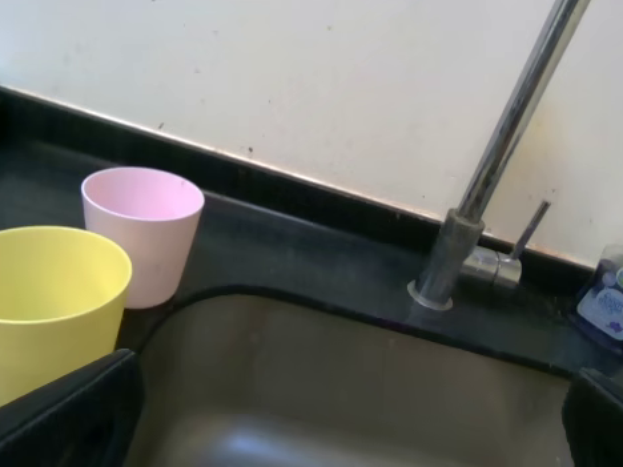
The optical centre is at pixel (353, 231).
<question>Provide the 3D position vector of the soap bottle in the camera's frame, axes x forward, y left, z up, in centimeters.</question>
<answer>42.7, -26.5, -6.9</answer>
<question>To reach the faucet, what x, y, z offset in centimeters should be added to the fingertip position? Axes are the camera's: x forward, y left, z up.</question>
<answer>25.6, -12.1, 10.2</answer>
